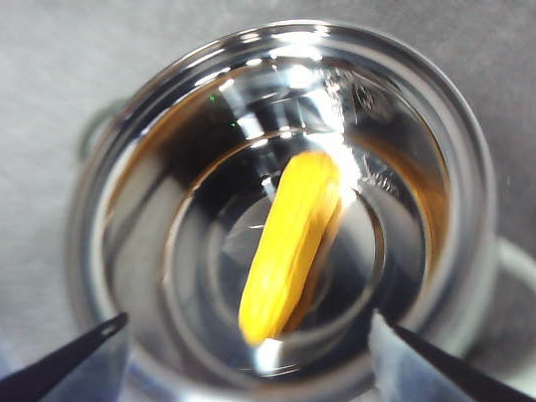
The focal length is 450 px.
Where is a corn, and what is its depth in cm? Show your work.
Position in the image: (306, 203)
Opposite edges: (258, 344), (324, 153)
Span in the image = sqrt((324 - 258)^2 + (344 - 153)^2) = 202 px
Real span: about 13.4 cm
Depth = focal length * real span / span in the image = 450 * 13.4 / 202 = 29.9 cm
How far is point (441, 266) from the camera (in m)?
0.208
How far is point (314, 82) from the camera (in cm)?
29.4
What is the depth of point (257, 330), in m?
0.281
